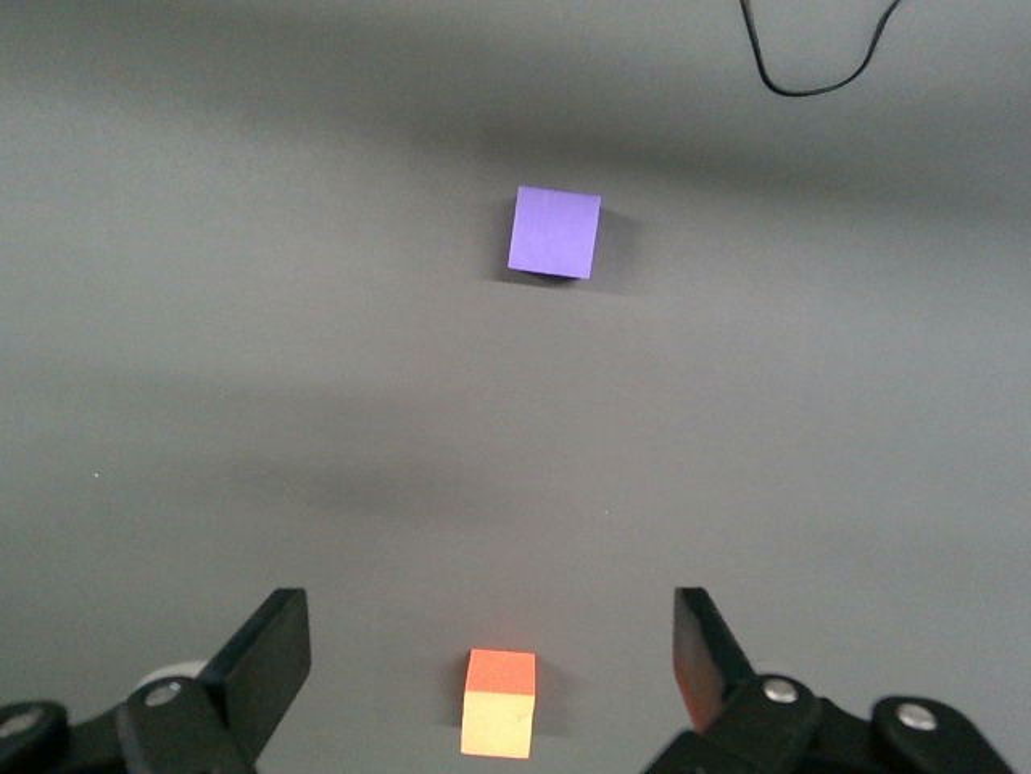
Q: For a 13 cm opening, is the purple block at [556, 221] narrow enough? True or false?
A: true
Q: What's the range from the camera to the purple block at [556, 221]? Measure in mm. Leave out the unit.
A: 452
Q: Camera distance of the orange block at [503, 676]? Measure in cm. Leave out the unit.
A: 55.3
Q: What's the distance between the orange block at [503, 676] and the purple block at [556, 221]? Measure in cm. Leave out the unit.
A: 39.2
